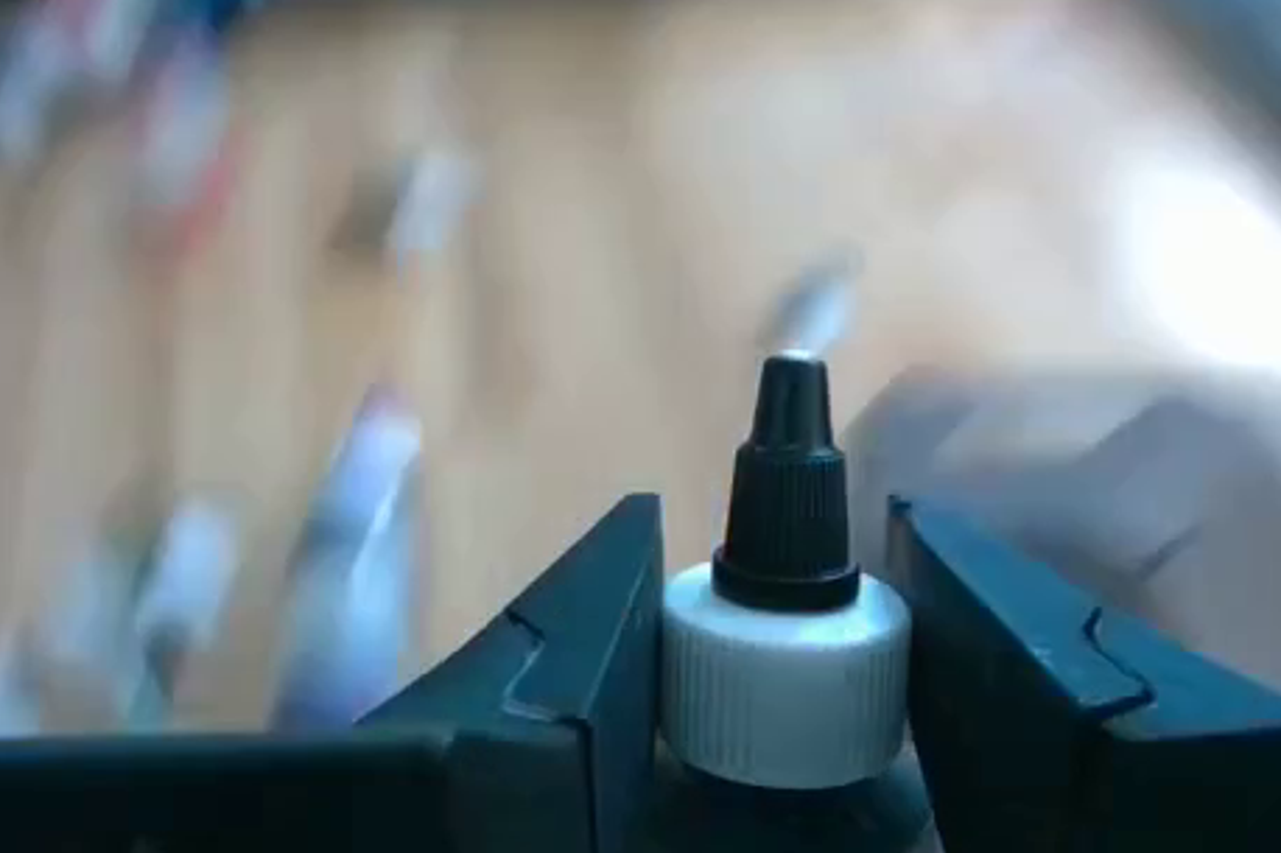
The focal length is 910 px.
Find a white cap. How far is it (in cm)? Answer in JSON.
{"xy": [781, 678], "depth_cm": 8.5}
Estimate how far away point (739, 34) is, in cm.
52.3
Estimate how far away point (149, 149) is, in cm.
43.0
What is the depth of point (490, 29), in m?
0.51
